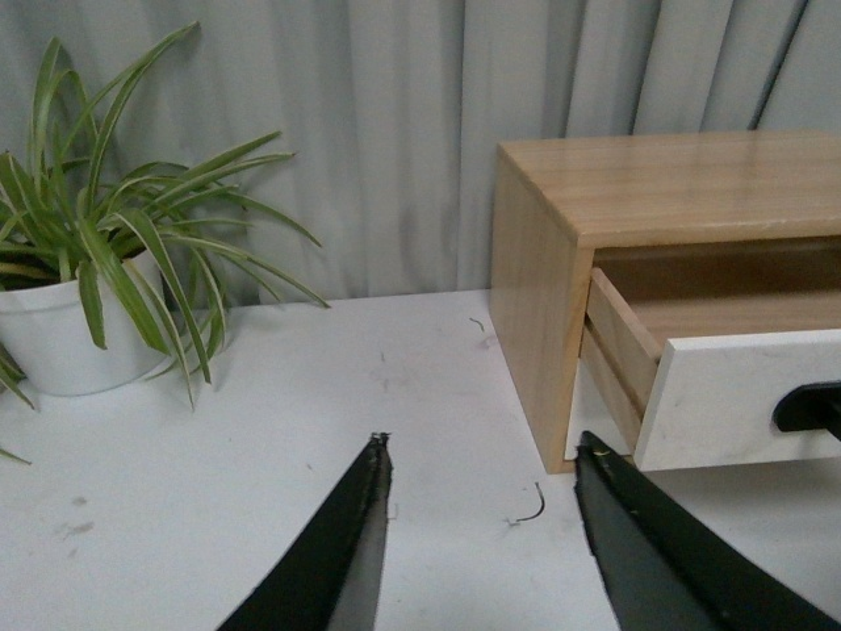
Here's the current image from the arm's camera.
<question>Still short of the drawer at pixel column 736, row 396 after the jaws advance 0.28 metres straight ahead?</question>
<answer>No.</answer>
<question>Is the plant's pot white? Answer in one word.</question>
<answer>Yes</answer>
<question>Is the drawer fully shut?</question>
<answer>No, it's open.</answer>
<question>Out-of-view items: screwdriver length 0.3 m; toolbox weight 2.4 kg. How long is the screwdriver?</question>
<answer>The screwdriver is 0.3 m long.</answer>
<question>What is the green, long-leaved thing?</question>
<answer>A potted plant.</answer>
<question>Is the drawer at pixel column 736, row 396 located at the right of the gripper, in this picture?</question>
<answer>Yes.</answer>
